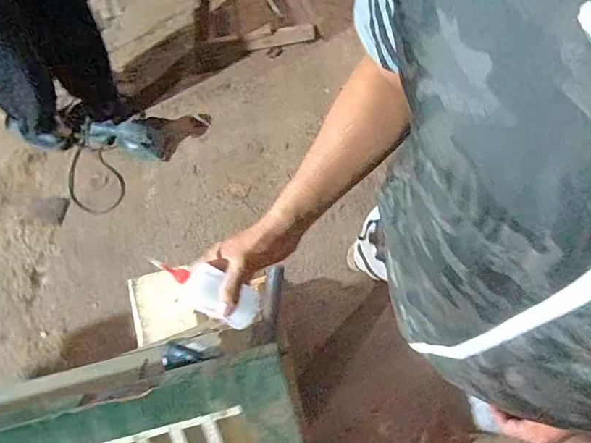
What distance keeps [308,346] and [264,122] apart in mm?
804

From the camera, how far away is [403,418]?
1.26 m

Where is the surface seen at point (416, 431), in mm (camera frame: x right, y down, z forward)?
(348, 604, 1241)

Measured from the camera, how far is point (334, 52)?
5.394ft

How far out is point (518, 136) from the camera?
0.640 ft

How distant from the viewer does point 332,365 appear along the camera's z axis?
1.32 meters

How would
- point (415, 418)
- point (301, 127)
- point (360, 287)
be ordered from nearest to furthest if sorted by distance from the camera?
point (415, 418)
point (360, 287)
point (301, 127)

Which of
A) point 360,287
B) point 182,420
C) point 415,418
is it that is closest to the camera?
point 182,420

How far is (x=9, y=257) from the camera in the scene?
1473 millimetres

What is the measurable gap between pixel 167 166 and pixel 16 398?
968 millimetres

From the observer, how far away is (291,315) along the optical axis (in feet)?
4.54

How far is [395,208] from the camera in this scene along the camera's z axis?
1.246 ft

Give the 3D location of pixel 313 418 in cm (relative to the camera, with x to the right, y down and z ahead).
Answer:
(5.3, 57.2, 126.6)

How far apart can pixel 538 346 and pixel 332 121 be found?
303mm

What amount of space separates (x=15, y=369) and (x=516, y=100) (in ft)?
5.15

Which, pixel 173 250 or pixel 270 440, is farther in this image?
pixel 173 250

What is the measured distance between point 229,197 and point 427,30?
4.387 ft

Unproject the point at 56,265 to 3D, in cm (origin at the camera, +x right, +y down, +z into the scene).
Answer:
(-77.8, 14.3, 146.5)

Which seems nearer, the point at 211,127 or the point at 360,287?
the point at 360,287

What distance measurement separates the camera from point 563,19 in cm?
16.8

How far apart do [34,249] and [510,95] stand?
160.1 centimetres

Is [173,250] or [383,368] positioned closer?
[383,368]

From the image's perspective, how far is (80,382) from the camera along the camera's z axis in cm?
71.2
